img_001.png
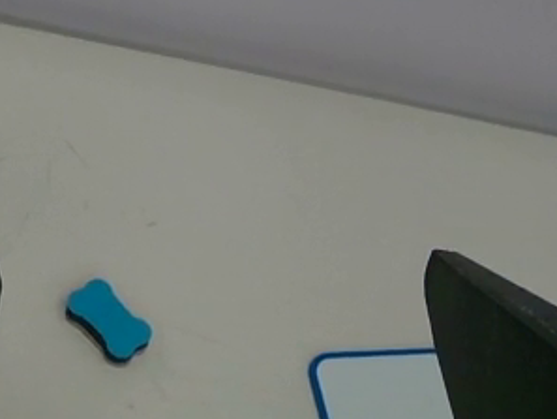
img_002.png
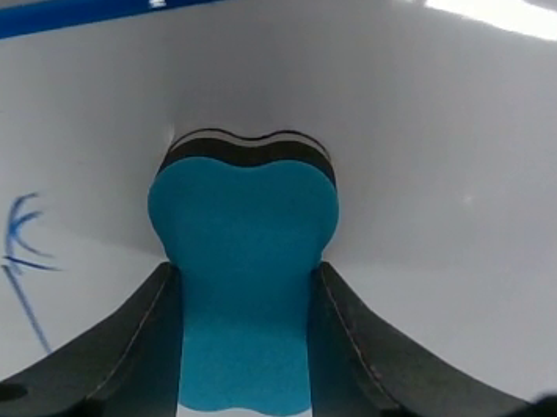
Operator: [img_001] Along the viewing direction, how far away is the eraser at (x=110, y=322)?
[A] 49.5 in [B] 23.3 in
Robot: B
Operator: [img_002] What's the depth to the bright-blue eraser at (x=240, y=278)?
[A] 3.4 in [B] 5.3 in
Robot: B
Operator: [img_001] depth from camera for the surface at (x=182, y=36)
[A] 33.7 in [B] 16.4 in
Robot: A
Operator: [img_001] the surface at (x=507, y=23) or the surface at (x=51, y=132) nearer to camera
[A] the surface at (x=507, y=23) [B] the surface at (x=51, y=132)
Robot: B
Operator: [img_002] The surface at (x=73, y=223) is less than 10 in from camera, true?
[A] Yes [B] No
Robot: A
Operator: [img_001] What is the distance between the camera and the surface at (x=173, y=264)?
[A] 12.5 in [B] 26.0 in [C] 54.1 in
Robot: B
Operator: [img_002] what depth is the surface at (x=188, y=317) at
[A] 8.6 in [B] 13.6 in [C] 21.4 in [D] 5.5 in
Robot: D
